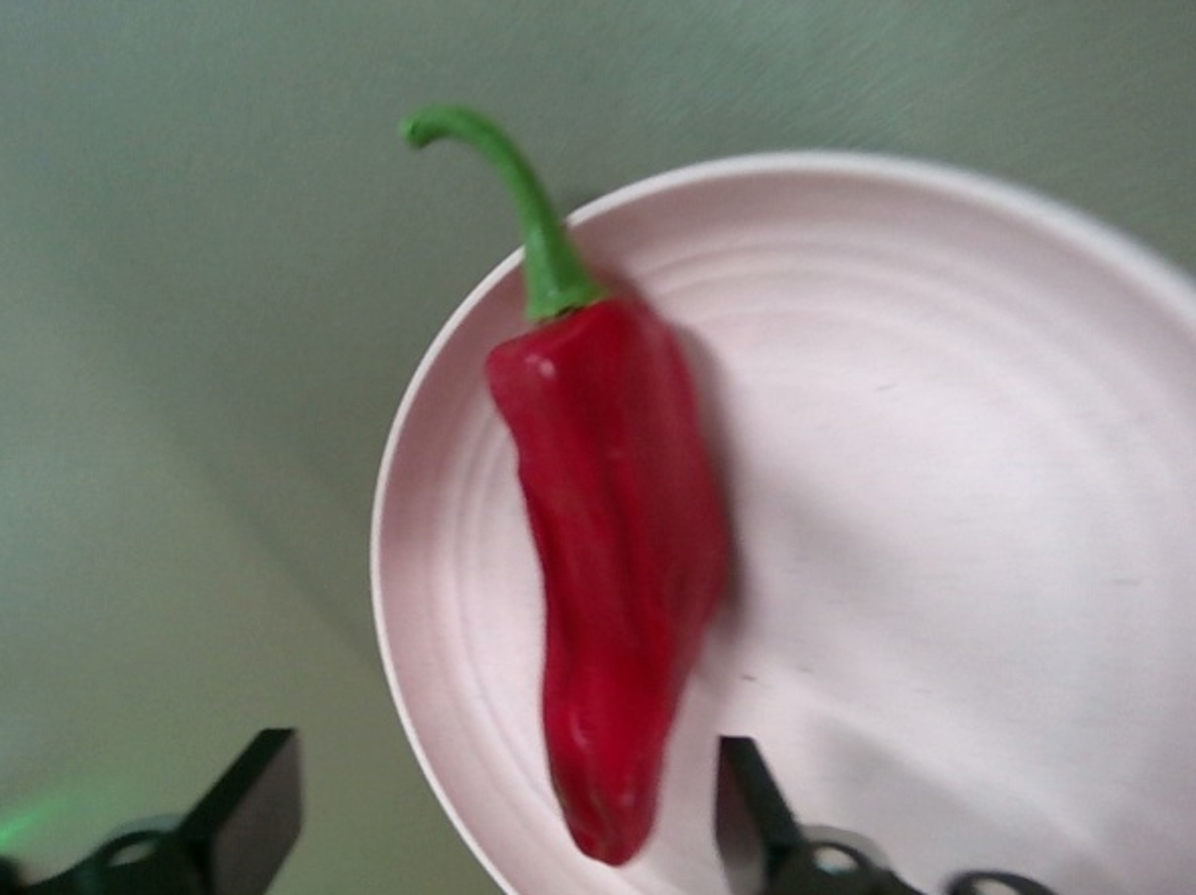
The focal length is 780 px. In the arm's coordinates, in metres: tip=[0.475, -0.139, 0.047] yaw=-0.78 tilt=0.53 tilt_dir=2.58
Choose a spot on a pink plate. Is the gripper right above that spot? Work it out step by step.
Pink plate: at (946, 371)
Where the gripper would land: (542, 756)
Gap right in the picture ≈ 0.074 m
Gap up in the picture ≈ 0.086 m
Picture right, in the arm's axes = (cos(yaw), sin(yaw)) = (cos(-0.78), sin(-0.78)) = (0.711, -0.703)
Picture up, in the arm's axes = (-sin(yaw), cos(yaw)) = (0.703, 0.711)
Move = gap right * picture right + gap up * picture up = 0.074 * (0.711, -0.703) + 0.086 * (0.703, 0.711) = (0.113, 0.009) m
Goal = tip + move = (0.475, -0.139) + (0.113, 0.009) = (0.588, -0.130) m
Length of the move = sqrt(0.113^2 + 0.009^2) = 0.113 m
Lined up (within 0.02 m)? 0.113 >= 0.02, so no
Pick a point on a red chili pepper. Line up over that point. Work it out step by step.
Red chili pepper: at (593, 392)
Where the gripper would land: (542, 756)
Gap right in the picture ≈ 0.016 m
Gap up in the picture ≈ 0.083 m
Picture right, in the arm's axes = (cos(yaw), sin(yaw)) = (cos(-0.78), sin(-0.78)) = (0.711, -0.703)
Picture up, in the arm's axes = (-sin(yaw), cos(yaw)) = (0.703, 0.711)
Move = gap right * picture right + gap up * picture up = 0.016 * (0.711, -0.703) + 0.083 * (0.703, 0.711) = (0.070, 0.048) m
Goal = tip + move = (0.475, -0.139) + (0.070, 0.048) = (0.545, -0.091) m
Length of the move = sqrt(0.070^2 + 0.048^2) = 0.085 m
Lined up already (within 0.02 m)? 0.085 >= 0.02, so no
